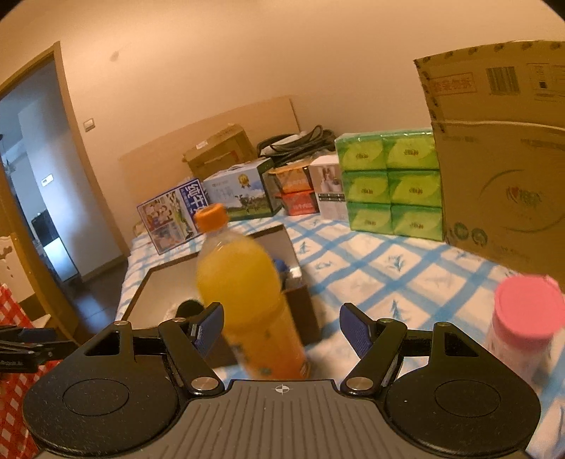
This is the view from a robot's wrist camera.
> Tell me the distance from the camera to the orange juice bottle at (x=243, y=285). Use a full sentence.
The orange juice bottle at (x=243, y=285) appears at a camera distance of 25.1 cm.
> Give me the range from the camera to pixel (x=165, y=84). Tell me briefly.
The distance from the camera to pixel (x=165, y=84) is 146.0 cm.
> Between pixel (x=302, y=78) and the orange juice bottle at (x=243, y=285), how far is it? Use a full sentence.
Pixel (x=302, y=78) lies at a distance from the orange juice bottle at (x=243, y=285) of about 174.1 cm.
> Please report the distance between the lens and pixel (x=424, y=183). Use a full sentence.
In this image, the depth of pixel (x=424, y=183) is roughly 50.4 cm.
